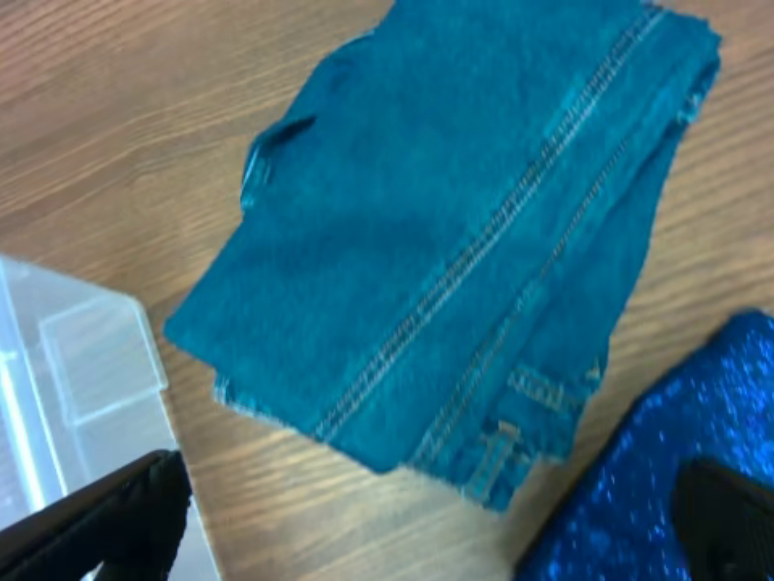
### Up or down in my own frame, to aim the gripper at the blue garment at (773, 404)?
Down

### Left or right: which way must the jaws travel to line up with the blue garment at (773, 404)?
Right

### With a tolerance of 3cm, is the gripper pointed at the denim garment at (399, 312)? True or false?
False

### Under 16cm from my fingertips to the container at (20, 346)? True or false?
False

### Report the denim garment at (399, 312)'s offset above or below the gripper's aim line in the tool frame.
Down: 5.6cm

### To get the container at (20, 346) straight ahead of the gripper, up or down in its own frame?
Down

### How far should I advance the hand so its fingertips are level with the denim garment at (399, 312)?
~17.6cm

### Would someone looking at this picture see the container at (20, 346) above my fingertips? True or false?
True

